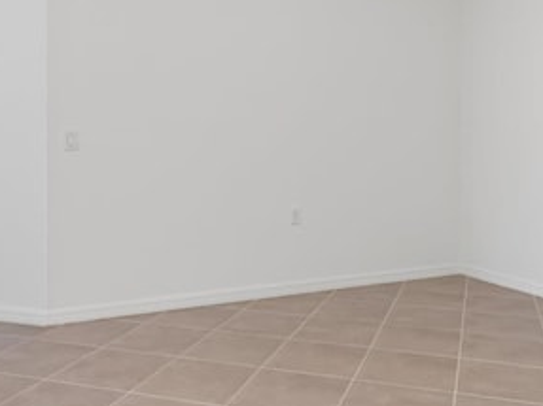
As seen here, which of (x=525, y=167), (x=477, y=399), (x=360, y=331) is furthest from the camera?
(x=525, y=167)

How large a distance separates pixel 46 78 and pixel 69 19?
0.38 meters

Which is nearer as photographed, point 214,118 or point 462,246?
point 214,118

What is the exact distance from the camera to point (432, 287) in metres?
4.87

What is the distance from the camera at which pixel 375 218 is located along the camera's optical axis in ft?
16.2

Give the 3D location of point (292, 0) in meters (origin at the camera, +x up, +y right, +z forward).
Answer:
(1.43, 0.15, 4.49)

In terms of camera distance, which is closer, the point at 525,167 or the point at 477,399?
the point at 477,399

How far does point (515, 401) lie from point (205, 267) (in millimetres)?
2162

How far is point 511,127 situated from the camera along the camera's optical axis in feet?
15.6

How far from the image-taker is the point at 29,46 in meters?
3.85

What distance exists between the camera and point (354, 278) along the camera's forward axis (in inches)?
192

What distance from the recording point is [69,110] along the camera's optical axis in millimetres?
3924

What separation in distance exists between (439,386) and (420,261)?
2.16 metres

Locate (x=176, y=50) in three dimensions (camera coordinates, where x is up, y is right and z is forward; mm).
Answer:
(999, -614, 4170)

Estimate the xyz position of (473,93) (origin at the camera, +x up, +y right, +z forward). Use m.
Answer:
(0.87, 1.59, 5.05)

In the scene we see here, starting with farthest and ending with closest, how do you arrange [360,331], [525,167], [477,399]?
[525,167], [360,331], [477,399]

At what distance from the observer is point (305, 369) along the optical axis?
3.27 meters

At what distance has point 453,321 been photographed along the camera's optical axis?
404cm

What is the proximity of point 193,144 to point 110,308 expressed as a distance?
3.79 feet

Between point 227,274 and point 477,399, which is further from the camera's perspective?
point 227,274

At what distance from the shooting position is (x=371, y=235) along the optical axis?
194 inches

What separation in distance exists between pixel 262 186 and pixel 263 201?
107 mm

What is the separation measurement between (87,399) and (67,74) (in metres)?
1.94
